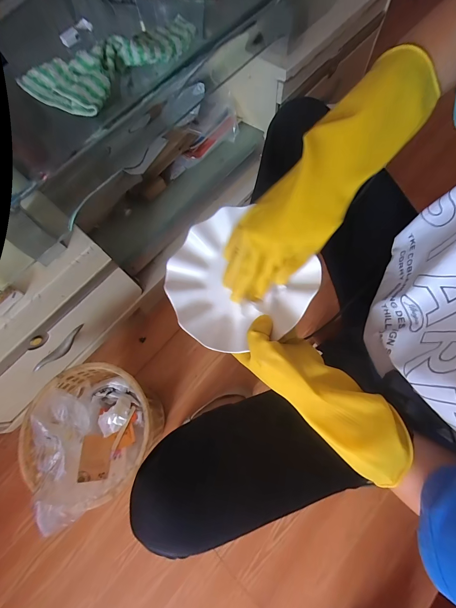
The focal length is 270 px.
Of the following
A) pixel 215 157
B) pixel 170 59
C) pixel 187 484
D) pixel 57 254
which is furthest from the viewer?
pixel 215 157

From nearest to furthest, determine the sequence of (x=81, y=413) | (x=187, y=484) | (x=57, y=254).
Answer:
(x=187, y=484)
(x=57, y=254)
(x=81, y=413)

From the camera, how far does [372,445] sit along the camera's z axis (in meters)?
0.275

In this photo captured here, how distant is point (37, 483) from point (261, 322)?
1.808 ft

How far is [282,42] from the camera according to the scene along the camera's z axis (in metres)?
0.600

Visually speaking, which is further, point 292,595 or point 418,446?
point 292,595

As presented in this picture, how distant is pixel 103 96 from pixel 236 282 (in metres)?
0.369

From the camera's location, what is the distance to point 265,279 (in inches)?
12.10

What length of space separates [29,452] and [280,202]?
2.151 feet

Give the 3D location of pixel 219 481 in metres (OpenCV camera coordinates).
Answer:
(-0.010, 0.222, 0.340)

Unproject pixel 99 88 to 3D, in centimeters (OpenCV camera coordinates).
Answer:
(-19.7, -33.0, 41.7)

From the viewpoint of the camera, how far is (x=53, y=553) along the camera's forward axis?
0.674 m

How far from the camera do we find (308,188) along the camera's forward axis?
0.266 m

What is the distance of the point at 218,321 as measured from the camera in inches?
13.98

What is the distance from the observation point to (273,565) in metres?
0.643

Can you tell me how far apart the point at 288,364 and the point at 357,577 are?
67.6 centimetres

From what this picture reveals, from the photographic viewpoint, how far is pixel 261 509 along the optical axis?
1.065 ft

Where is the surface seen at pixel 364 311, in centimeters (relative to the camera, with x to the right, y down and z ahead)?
(21.7, 1.2, 43.1)

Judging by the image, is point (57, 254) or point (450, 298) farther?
point (57, 254)

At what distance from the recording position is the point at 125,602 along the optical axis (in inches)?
25.06

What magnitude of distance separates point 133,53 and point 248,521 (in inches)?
26.83

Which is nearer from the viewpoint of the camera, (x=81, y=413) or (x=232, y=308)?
(x=232, y=308)

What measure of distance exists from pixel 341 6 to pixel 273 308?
843mm
